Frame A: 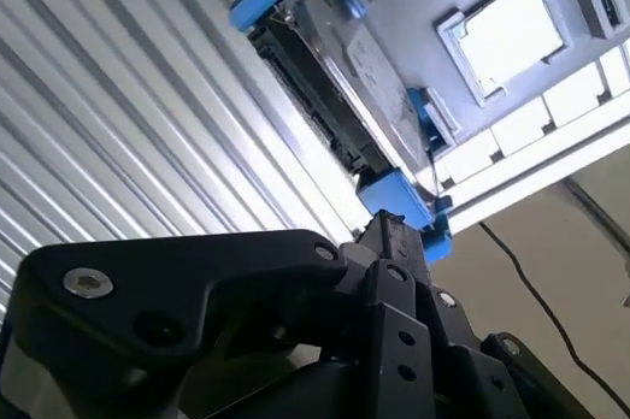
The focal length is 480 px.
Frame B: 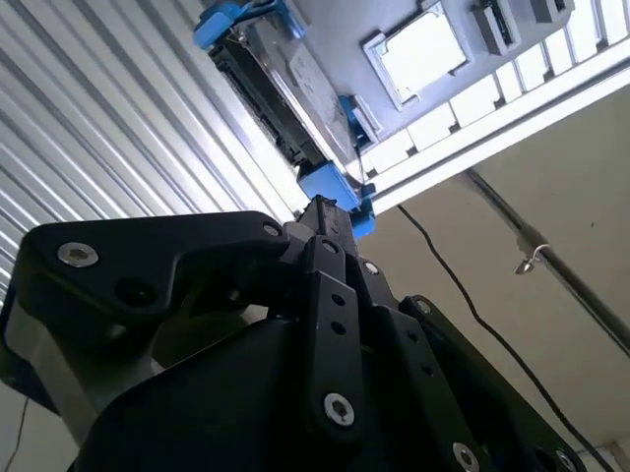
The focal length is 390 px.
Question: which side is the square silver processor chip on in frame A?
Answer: right

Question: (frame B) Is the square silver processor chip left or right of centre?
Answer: right

